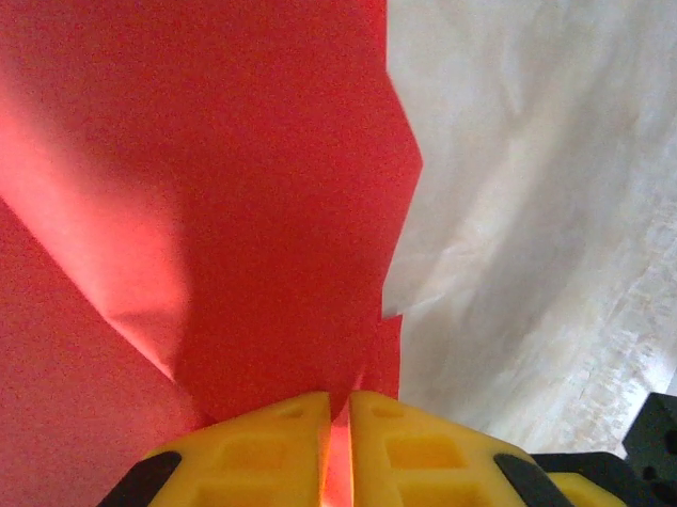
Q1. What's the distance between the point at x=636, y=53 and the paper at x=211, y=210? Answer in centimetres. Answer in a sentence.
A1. Measured point to point, the point at x=636, y=53 and the paper at x=211, y=210 are 15.3 cm apart.

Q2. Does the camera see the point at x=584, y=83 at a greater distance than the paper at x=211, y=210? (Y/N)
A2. Y

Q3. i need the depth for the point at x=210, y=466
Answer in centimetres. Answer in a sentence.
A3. The photo places the point at x=210, y=466 at a depth of 6.0 cm.

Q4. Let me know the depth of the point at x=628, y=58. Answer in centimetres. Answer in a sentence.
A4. Seen from the camera, the point at x=628, y=58 lies at a depth of 13.7 cm.

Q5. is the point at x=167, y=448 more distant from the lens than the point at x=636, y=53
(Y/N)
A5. N

